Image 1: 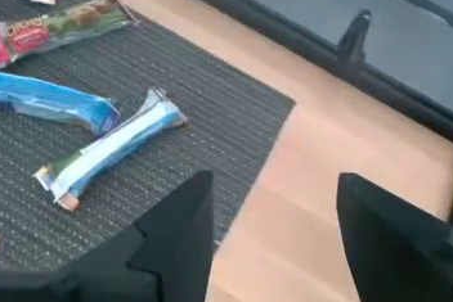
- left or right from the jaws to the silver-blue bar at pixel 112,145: left
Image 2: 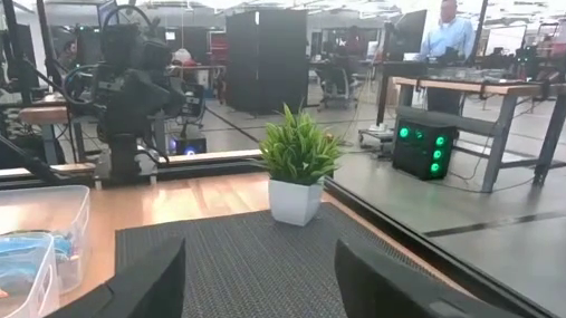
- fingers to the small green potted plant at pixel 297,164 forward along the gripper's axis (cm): 40.0
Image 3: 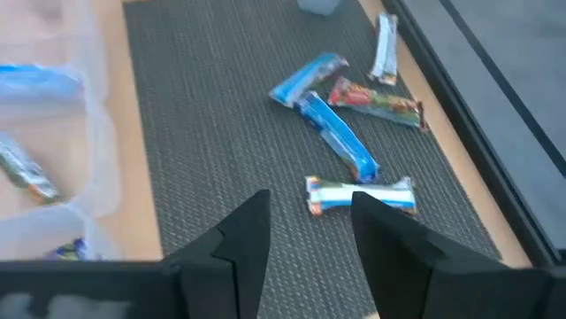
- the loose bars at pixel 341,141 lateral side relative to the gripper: right
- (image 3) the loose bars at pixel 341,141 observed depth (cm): 34.1
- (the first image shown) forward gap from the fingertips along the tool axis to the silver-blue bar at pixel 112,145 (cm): 22.2
